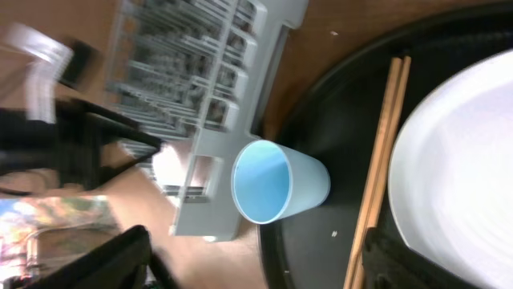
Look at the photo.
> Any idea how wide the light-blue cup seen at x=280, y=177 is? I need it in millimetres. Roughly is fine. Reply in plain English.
About 94 mm across.
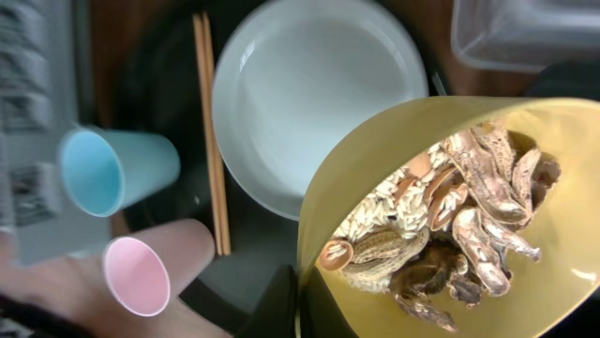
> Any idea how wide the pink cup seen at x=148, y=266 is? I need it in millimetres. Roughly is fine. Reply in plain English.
About 66 mm across.
